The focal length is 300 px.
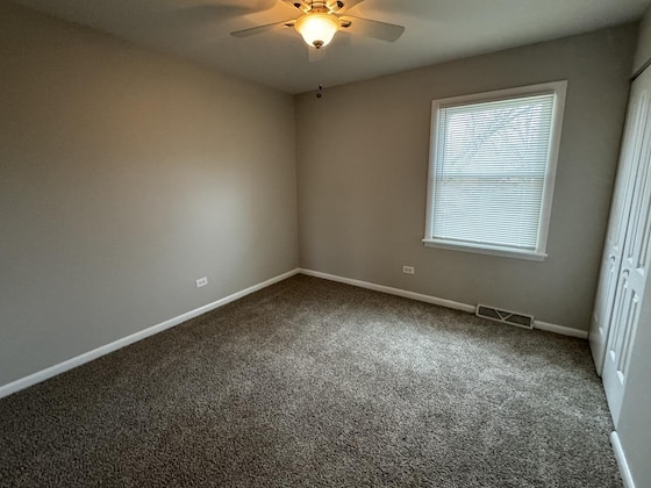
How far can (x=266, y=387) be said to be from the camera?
2168mm

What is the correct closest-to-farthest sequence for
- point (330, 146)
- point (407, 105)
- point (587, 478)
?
point (587, 478), point (407, 105), point (330, 146)

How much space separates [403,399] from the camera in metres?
2.07

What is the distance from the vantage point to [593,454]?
167 cm

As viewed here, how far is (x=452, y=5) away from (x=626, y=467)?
275 centimetres

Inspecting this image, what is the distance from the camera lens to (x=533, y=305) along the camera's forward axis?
2985 mm

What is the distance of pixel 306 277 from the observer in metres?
4.47

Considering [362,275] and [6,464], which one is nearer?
[6,464]

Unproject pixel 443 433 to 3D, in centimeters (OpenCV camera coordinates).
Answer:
(67, 108, 179)

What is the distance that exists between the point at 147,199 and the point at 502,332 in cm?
348

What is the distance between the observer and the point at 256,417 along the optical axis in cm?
190

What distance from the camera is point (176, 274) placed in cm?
301

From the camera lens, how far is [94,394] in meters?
2.08

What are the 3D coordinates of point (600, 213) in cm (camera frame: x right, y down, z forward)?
(227, -26, 257)

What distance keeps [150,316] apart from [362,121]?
3.09 meters

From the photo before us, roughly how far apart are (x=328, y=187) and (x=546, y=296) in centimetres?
264

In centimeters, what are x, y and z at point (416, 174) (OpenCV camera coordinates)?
(101, -78, 338)

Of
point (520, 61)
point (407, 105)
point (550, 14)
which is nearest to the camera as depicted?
point (550, 14)

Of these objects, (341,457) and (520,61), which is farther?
(520,61)

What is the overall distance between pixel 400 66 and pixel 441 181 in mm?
1269

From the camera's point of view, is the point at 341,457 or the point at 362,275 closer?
the point at 341,457

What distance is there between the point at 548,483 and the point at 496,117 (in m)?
2.75

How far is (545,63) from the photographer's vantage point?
2.57 metres
